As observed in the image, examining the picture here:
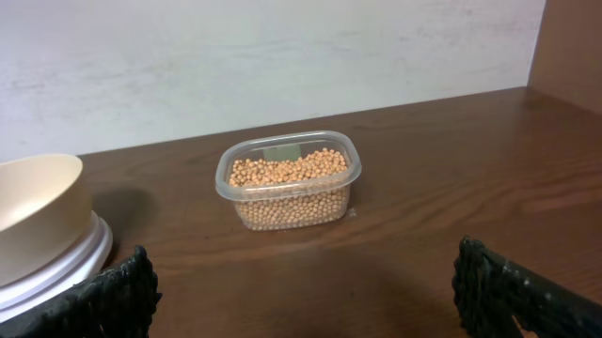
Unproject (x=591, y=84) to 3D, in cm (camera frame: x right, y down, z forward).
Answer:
(48.3, -13.6, 49.9)

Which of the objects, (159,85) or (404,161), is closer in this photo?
(404,161)

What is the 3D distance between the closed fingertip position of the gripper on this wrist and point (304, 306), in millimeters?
193

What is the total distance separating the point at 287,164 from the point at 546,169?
1.098 feet

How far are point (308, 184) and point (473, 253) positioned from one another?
22.5 cm

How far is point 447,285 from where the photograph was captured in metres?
0.267

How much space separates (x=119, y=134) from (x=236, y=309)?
0.470 meters

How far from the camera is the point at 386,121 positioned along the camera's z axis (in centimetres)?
56.9

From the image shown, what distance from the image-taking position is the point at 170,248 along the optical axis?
0.350 metres

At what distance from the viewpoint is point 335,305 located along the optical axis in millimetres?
264

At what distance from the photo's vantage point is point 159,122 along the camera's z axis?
586 millimetres

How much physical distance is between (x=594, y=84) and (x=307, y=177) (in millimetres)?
518

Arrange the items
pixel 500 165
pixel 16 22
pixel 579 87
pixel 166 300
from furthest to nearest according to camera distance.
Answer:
pixel 579 87, pixel 16 22, pixel 500 165, pixel 166 300

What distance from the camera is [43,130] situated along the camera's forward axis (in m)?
0.567

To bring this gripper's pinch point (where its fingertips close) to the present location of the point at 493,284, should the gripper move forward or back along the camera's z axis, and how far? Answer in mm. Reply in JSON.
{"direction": "back", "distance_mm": 22}

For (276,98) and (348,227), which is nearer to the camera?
(348,227)

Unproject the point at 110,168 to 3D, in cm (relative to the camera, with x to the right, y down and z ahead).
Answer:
(-33.2, 0.2, 53.7)

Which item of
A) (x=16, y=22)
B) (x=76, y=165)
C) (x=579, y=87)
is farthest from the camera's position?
(x=579, y=87)

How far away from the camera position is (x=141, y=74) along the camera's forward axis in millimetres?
538

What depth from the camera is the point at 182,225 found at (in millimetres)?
382

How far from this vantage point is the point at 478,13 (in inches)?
21.49

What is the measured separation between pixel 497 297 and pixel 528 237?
0.976 feet

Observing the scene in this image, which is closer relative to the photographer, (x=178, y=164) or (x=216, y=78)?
(x=178, y=164)

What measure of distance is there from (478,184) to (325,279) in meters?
0.236

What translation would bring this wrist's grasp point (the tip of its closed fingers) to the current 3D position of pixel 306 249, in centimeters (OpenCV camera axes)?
(0.9, 5.2, 22.9)

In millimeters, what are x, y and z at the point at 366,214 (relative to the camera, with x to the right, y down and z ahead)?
(80, 55, 358)

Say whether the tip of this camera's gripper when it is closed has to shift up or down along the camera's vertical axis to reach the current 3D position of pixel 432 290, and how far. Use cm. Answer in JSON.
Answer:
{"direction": "down", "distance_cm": 7.3}
